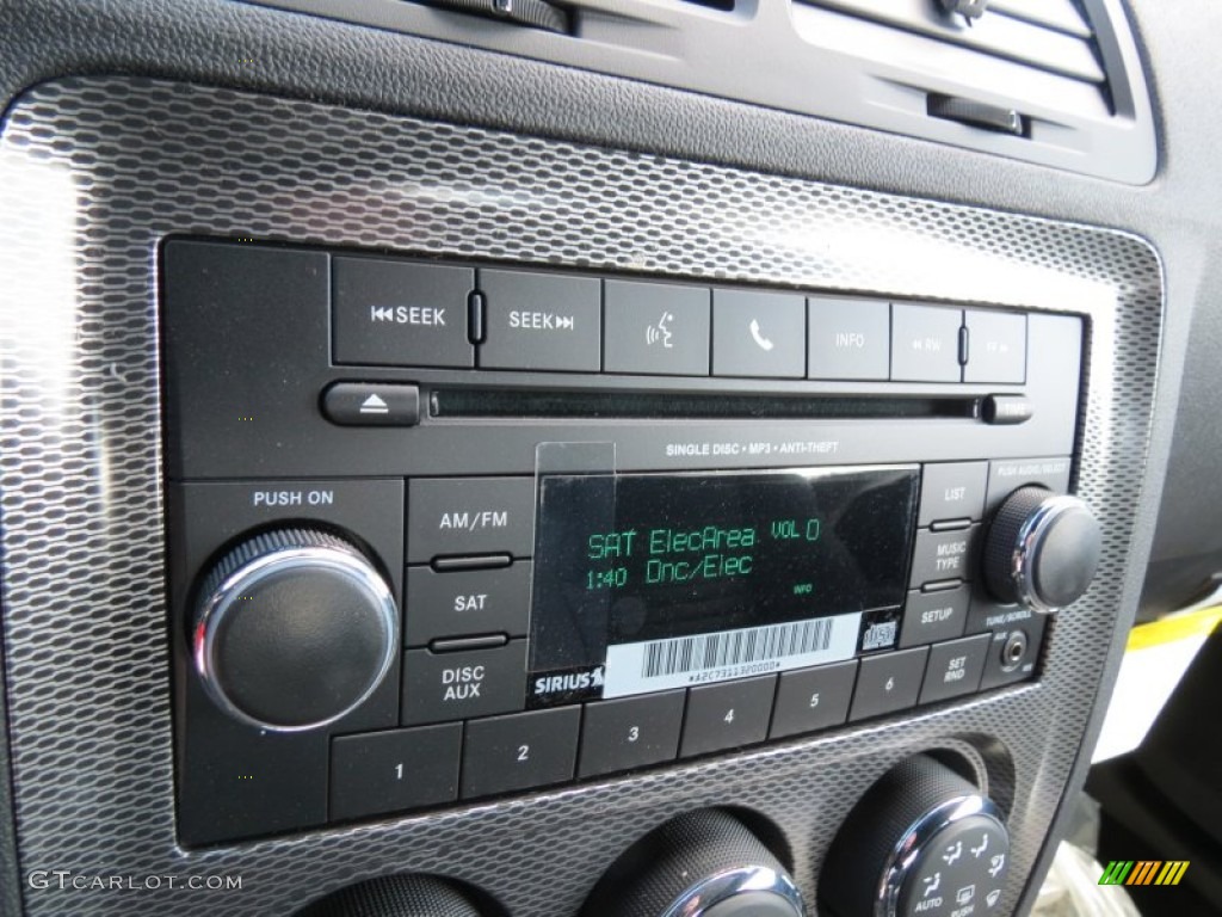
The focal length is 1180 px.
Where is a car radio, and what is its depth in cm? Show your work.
Location: (587, 524)
Opposite edges: (176, 554), (1071, 480)
Size in pixels = √((1071 - 176)² + (554 - 480)²) = 898 px
Physical size ≈ 17.3 cm
Depth = focal length × physical size / size in pixels = 1180 × 17.3 / 898 = 22.7 cm
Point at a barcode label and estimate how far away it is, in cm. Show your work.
Location: (729, 654)
Opposite edges: (608, 674), (857, 634)
Size in pixels = √((857 - 608)² + (674 - 634)²) = 252 px
Physical size ≈ 5.3 cm
Depth = focal length × physical size / size in pixels = 1180 × 5.3 / 252 = 24.8 cm
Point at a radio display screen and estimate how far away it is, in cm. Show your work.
Location: (710, 572)
Opposite edges: (535, 609), (912, 531)
Size in pixels = √((912 - 535)² + (609 - 531)²) = 385 px
Physical size ≈ 7.9 cm
Depth = focal length × physical size / size in pixels = 1180 × 7.9 / 385 = 24.2 cm
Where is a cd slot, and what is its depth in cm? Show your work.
Location: (687, 406)
Opposite edges: (433, 401), (975, 406)
Size in pixels = √((975 - 433)² + (406 - 401)²) = 542 px
Physical size ≈ 10.7 cm
Depth = focal length × physical size / size in pixels = 1180 × 10.7 / 542 = 23.3 cm
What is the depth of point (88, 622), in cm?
19.7
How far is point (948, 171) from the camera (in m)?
0.246
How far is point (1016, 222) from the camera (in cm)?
26.1
